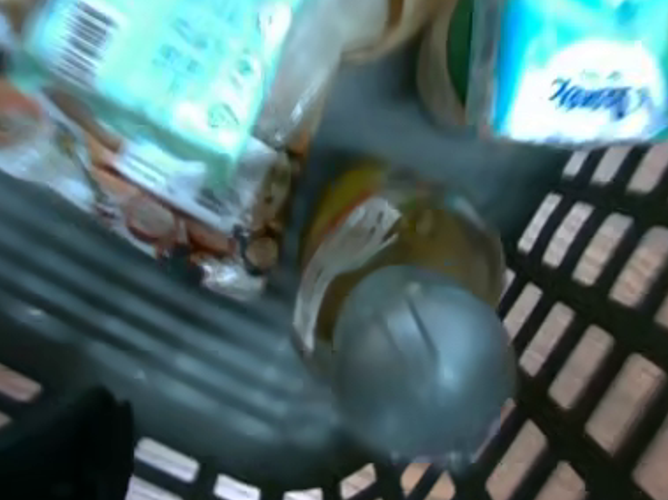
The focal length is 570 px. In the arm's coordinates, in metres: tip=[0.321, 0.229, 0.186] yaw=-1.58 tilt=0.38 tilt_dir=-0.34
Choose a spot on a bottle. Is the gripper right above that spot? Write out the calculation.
Bottle: at (406, 340)
Going straight down, the gripper lands at: (378, 399)
Offset right in the picture ≈ 0.005 m
Offset up in the picture ≈ 0.010 m
Picture right, in the arm's axes = (cos(yaw), sin(yaw)) = (cos(-1.58), sin(-1.58)) = (-0.009, -1.000)
Picture up, in the arm's axes = (-sin(yaw), cos(yaw)) = (1.000, -0.009)
Move = offset right × picture right + offset up × picture up = 0.005 × (-0.009, -1.000) + 0.010 × (1.000, -0.009) = (0.010, -0.005) m
Target = tip + move = (0.321, 0.229) + (0.010, -0.005) = (0.331, 0.224) m
Distance to move = √(0.010² + (-0.005)²) = 0.011 m
Lined up (within 0.02 m)? 0.011 < 0.02, so yes
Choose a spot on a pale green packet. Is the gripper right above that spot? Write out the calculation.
Pale green packet: at (175, 23)
Going straight down, the gripper lands at: (378, 399)
Offset right in the picture ≈ -0.063 m
Offset up in the picture ≈ 0.093 m
Picture right, in the arm's axes = (cos(yaw), sin(yaw)) = (cos(-1.58), sin(-1.58)) = (-0.009, -1.000)
Picture up, in the arm's axes = (-sin(yaw), cos(yaw)) = (1.000, -0.009)
Move = offset right × picture right + offset up × picture up = -0.063 × (-0.009, -1.000) + 0.093 × (1.000, -0.009) = (0.094, 0.062) m
Target = tip + move = (0.321, 0.229) + (0.094, 0.062) = (0.415, 0.291) m
Distance to move = √(0.094² + 0.062²) = 0.113 m
Lined up (within 0.02 m)? 0.113 ≥ 0.02, so no
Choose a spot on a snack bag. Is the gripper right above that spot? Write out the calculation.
Snack bag: at (161, 210)
Going straight down, the gripper lands at: (378, 399)
Offset right in the picture ≈ -0.079 m
Offset up in the picture ≈ 0.021 m
Picture right, in the arm's axes = (cos(yaw), sin(yaw)) = (cos(-1.58), sin(-1.58)) = (-0.009, -1.000)
Picture up, in the arm's axes = (-sin(yaw), cos(yaw)) = (1.000, -0.009)
Move = offset right × picture right + offset up × picture up = -0.079 × (-0.009, -1.000) + 0.021 × (1.000, -0.009) = (0.022, 0.079) m
Target = tip + move = (0.321, 0.229) + (0.022, 0.079) = (0.343, 0.308) m
Distance to move = √(0.022² + 0.079²) = 0.082 m
Lined up (within 0.02 m)? 0.082 ≥ 0.02, so no
